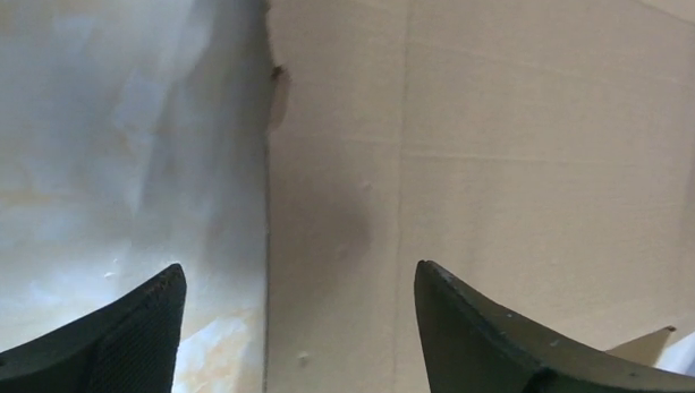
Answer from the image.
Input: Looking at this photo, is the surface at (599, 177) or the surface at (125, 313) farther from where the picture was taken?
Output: The surface at (599, 177), it's more distant.
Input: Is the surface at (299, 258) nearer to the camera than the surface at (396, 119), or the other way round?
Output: The surface at (299, 258) is closer.
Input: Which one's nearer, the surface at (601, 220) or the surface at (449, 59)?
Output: The closer one is the surface at (449, 59).
